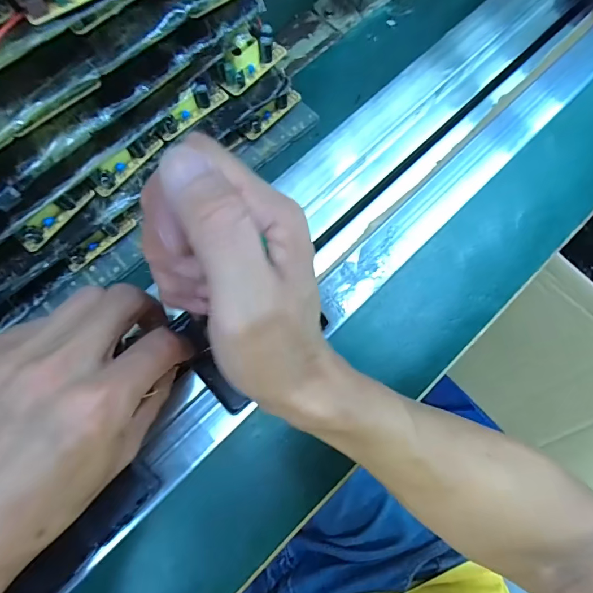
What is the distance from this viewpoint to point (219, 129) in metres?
0.317

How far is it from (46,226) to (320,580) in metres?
0.392

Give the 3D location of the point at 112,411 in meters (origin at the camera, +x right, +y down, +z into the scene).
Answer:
(-0.076, 0.048, 0.162)

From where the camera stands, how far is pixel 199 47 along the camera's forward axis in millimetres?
267

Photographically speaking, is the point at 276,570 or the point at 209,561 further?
the point at 276,570

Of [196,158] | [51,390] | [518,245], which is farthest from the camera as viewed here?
[518,245]

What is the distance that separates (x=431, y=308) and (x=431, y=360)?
0.044 m

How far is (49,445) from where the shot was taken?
0.155m

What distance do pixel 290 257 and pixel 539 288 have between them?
1.140ft

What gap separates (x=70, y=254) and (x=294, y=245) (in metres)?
0.231

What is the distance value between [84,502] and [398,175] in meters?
0.288

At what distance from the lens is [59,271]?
1.055ft

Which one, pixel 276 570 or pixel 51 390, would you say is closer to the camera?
pixel 51 390

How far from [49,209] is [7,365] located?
0.166 meters

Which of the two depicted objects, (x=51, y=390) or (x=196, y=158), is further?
(x=51, y=390)

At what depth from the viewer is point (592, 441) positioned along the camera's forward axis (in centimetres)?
43.6

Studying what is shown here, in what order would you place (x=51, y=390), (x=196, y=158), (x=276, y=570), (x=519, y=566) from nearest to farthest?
(x=196, y=158) < (x=51, y=390) < (x=519, y=566) < (x=276, y=570)

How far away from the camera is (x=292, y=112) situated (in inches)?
14.13

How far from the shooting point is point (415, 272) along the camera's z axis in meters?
0.335

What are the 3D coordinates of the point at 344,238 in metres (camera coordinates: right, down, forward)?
(0.036, -0.043, 0.289)

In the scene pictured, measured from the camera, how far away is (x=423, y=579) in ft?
1.219

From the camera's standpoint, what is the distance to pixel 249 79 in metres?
0.324

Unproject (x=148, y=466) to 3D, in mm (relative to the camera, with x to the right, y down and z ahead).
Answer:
(-93, 107, 246)
